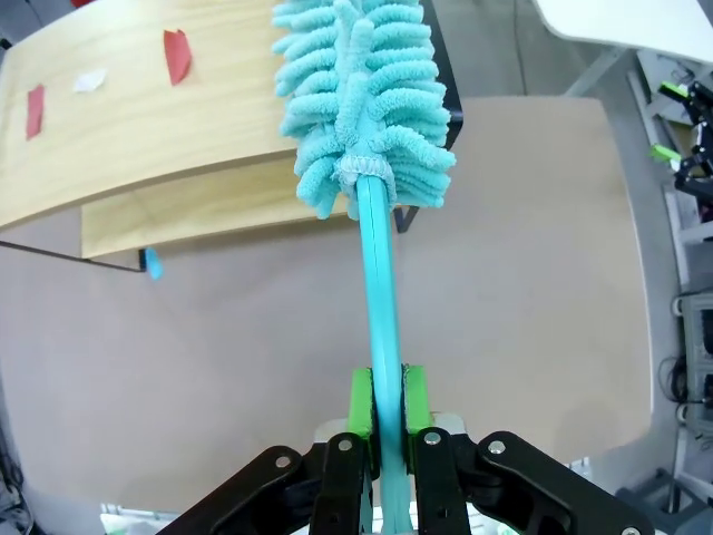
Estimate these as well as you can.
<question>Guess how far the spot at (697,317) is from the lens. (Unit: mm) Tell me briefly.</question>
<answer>The spot at (697,317) is at a depth of 1388mm.</answer>
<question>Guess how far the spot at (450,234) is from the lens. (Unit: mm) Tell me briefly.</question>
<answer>The spot at (450,234) is at a depth of 575mm.</answer>
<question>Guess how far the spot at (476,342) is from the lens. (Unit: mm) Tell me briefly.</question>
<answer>The spot at (476,342) is at a depth of 566mm.</answer>
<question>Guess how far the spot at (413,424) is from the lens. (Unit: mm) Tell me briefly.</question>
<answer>The spot at (413,424) is at a depth of 111mm.</answer>
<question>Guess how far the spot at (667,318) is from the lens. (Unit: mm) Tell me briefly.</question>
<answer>The spot at (667,318) is at a depth of 1529mm.</answer>
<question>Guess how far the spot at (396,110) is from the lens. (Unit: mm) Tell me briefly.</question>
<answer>The spot at (396,110) is at a depth of 129mm.</answer>
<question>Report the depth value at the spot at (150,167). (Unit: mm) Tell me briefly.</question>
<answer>From where the picture was taken, the spot at (150,167) is about 227mm away.</answer>
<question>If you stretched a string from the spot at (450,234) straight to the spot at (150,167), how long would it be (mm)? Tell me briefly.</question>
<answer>As the crow flies, the spot at (450,234) to the spot at (150,167) is 435mm.</answer>
